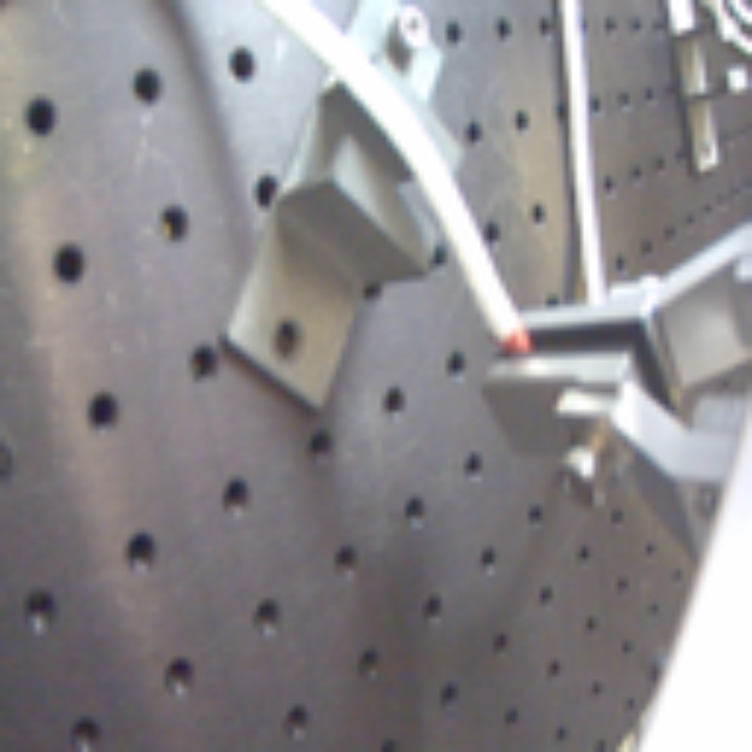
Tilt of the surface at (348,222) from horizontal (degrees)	90
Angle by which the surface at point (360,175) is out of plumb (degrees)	89
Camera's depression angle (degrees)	53
